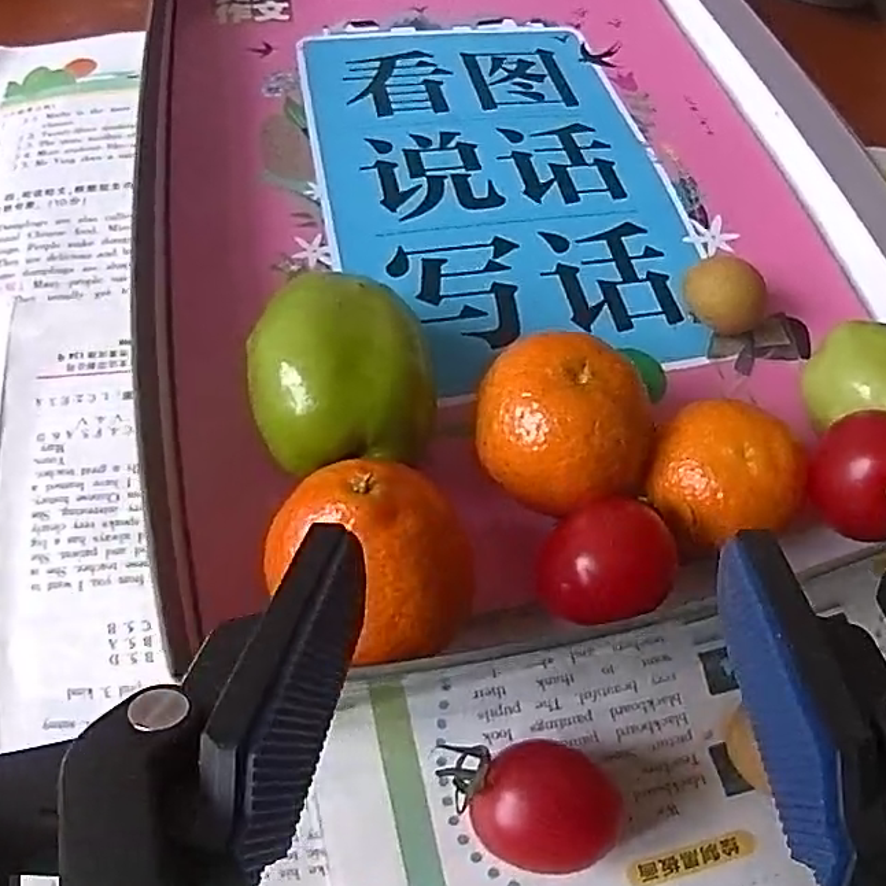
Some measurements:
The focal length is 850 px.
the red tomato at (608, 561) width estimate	3 cm.
